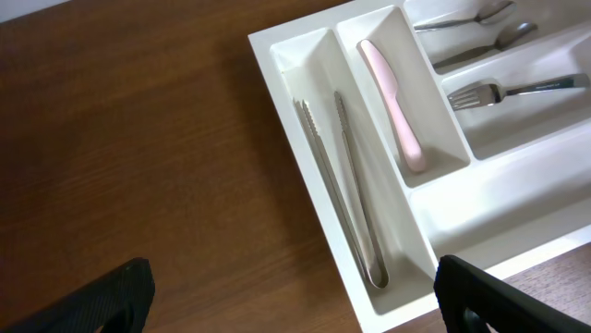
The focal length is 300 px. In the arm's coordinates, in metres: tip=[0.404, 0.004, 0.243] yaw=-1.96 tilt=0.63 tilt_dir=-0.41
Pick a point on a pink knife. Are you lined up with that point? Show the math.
Pink knife: at (392, 102)
Where the gripper would land if lowered vertically: (292, 234)
Gap right in the picture ~ 0.122 m
Gap up in the picture ~ 0.159 m
Picture right, in the arm's axes = (cos(yaw), sin(yaw)) = (cos(-1.96), sin(-1.96)) = (-0.379, -0.925)
Picture up, in the arm's axes = (-sin(yaw), cos(yaw)) = (0.925, -0.379)
Move = gap right * picture right + gap up * picture up = 0.122 * (-0.379, -0.925) + 0.159 * (0.925, -0.379) = (0.101, -0.173) m
Goal = tip + move = (0.404, 0.004) + (0.101, -0.173) = (0.505, -0.169) m
Length of the move = sqrt(0.101**2 + (-0.173)**2) = 0.200 m
Lined up (within 0.02 m)? 0.200 >= 0.02, so no
